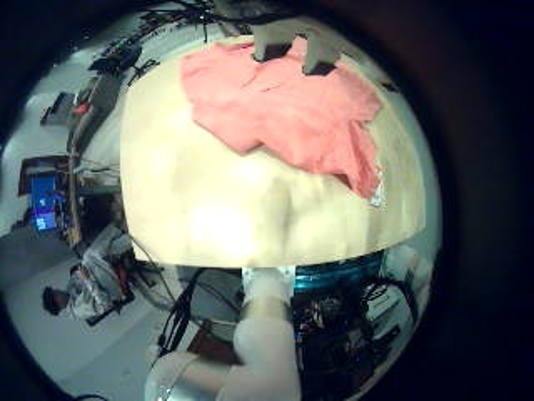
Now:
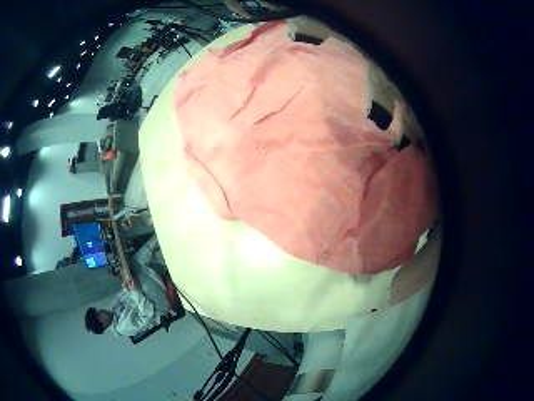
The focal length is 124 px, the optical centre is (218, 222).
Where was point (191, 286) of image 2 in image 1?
[148, 230]
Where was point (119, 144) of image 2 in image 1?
[94, 99]
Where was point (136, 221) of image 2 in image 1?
[89, 182]
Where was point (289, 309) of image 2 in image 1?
[234, 242]
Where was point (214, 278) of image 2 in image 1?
[174, 216]
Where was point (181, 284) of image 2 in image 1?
[138, 231]
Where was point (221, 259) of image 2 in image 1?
[183, 198]
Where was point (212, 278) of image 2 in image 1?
[172, 217]
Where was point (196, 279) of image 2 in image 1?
[155, 221]
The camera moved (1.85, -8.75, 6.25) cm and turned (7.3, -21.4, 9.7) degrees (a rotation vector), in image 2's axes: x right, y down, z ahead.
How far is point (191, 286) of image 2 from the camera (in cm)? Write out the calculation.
Same point in image 1: (148, 230)
Lens distortion: too large to triangulate
Depth by eye ≈ 32.5 cm
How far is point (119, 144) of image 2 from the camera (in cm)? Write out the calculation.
Same point in image 1: (94, 99)
Lens distortion: too large to triangulate
Depth by eye ≈ 184.7 cm
